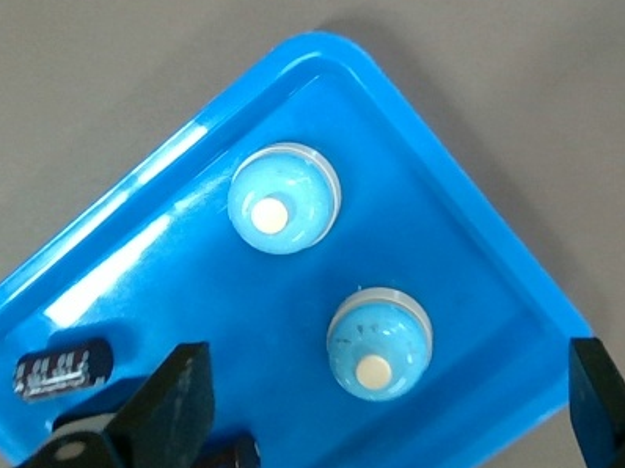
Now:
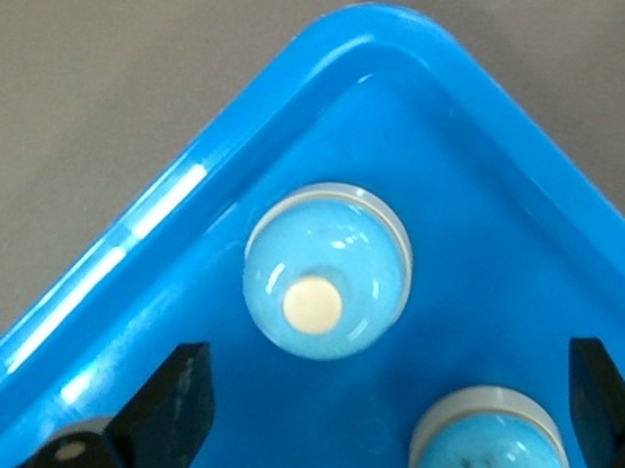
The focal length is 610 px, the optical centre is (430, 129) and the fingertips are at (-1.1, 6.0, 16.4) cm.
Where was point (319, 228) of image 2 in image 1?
[280, 170]
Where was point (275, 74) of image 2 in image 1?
[259, 71]
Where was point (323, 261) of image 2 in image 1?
[280, 190]
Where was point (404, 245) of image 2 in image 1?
[335, 188]
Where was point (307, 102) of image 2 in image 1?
[278, 89]
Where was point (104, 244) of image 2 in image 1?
[132, 176]
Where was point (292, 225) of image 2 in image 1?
[263, 166]
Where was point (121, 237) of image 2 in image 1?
[145, 171]
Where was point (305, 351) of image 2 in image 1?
[262, 245]
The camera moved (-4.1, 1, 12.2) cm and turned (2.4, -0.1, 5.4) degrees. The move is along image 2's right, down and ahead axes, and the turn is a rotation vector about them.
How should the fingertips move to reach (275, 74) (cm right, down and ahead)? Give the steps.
In image 1: (259, 71)
Lens distortion: small
With the camera's turn undone = (259, 71) rotated by (-2.4, 0.1, -5.4) degrees = (257, 113)
Shift in y = 113 - 74 = 39 px
Pixels from centre = 113 - 129 = -16 px
Depth = (focal length × move down - pixels from centre × move ahead) / shift = (610 × 1 - (-16) × 12.2) / 39 = (610 - (-195.2)) / 39 = 805.2 / 39 = 20.6 cm
Right of the camera = (x - centre x) × depth / focal length = (275 - 430) × 20.6 / 610 = -5.2 cm
Down from the camera = (y - centre y) × depth / focal length = (74 - 129) × 20.6 / 610 = -1.9 cm
From the fingertips = (right, down, depth) - fingertips = (-5.2, -1.9, 20.6) - (-1.1, 6.0, 16.4) = (-4.1, -7.9, 4.2) cm
If I closed now, would that point be between the fingertips? no
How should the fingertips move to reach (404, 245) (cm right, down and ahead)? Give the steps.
In image 1: (335, 188)
Lens distortion: small
With the camera's turn undone = (335, 188) rotated by (-2.4, 0.1, -5.4) degrees = (343, 223)
Shift in x = 343 - 404 = -61 px
Pixels from centre = 343 - 430 = -87 px
Depth = (focal length × move right - pixels from centre × move ahead) / shift = (610 × (-4.1) - (-87) × 12.2) / (-61) = (-2501 - (-1061.4)) / (-61) = -1439.6 / (-61) = 23.6 cm
Right of the camera = (x - centre x) × depth / focal length = (404 - 430) × 23.6 / 610 = -1.0 cm
Down from the camera = (y - centre y) × depth / focal length = (245 - 129) × 23.6 / 610 = 4.5 cm
From the fingertips = (right, down, depth) - fingertips = (-1.0, 4.5, 23.6) - (-1.1, 6.0, 16.4) = (0.1, -1.5, 7.2) cm
If I closed now, would that point be between the fingertips? no
